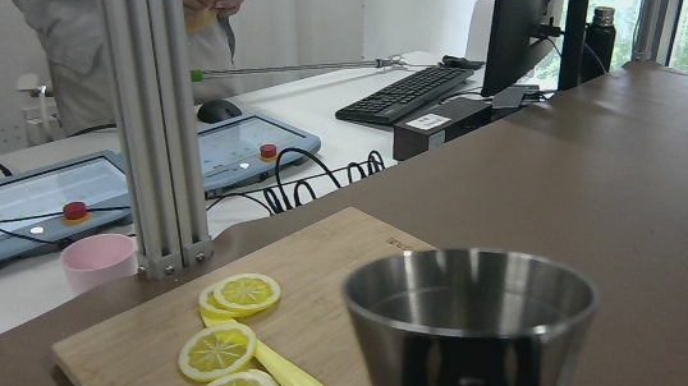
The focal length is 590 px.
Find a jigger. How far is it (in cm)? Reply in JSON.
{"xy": [469, 334], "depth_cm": 16.8}
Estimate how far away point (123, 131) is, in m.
0.521
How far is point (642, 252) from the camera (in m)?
0.659
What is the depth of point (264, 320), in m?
0.510
